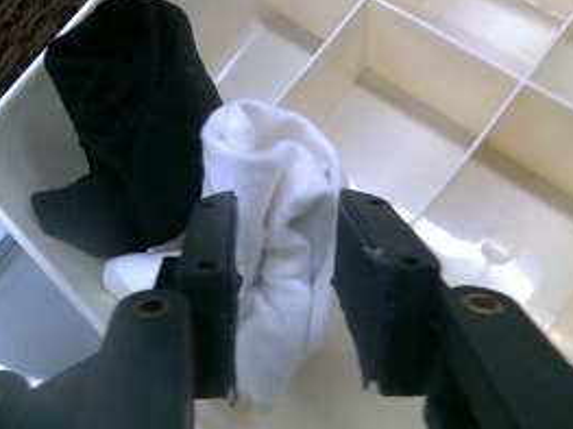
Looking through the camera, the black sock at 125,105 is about 13.7 centimeters away.
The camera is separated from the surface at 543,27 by 19.6 centimeters.
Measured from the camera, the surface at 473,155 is 19.0 centimeters away.
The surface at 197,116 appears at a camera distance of 13.1 centimeters.
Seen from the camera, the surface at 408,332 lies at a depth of 7.5 centimeters.
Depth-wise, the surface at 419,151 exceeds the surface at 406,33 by 3.0 centimeters.
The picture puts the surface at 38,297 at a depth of 20.4 centimeters.
